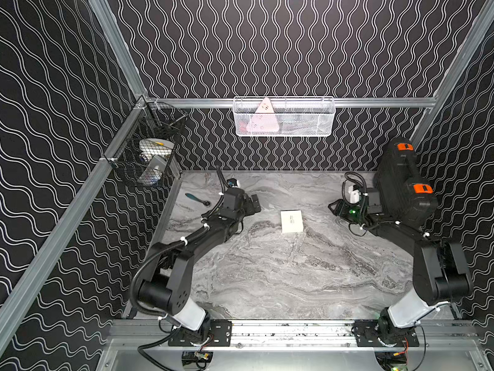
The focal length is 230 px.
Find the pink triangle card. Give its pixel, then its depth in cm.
(265, 119), 87.9 cm
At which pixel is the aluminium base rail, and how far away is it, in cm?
(133, 336), 77.1 cm
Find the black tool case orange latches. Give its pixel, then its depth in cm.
(408, 197), 81.4 cm
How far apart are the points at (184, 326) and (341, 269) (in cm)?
58.1
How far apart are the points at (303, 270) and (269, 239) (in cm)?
19.0
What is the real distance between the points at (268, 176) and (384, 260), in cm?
66.1
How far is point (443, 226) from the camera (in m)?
0.916
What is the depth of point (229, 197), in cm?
70.2
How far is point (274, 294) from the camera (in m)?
0.845
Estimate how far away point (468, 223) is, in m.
0.789
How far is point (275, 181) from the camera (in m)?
1.187
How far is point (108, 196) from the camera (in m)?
0.756
